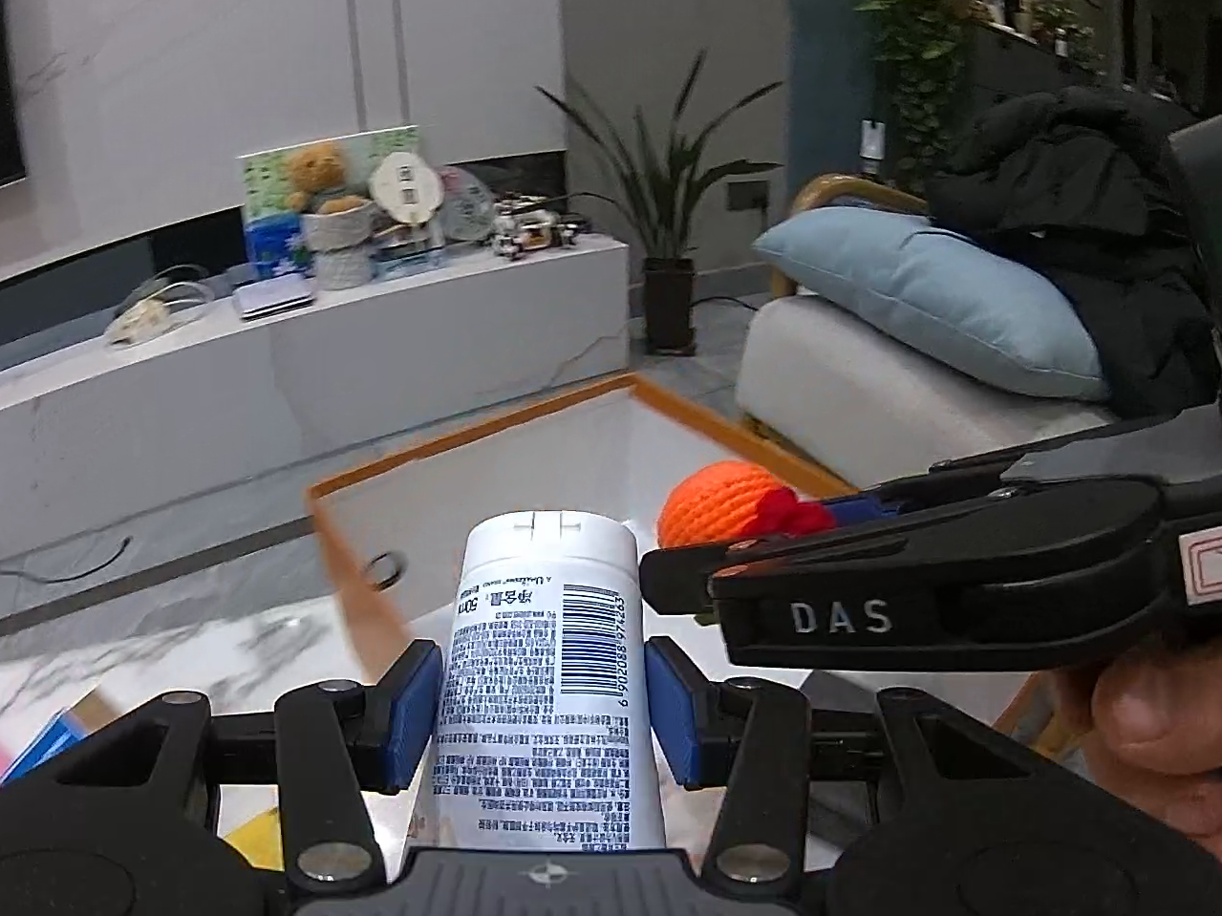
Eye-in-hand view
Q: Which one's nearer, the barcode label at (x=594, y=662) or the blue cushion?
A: The barcode label is closer.
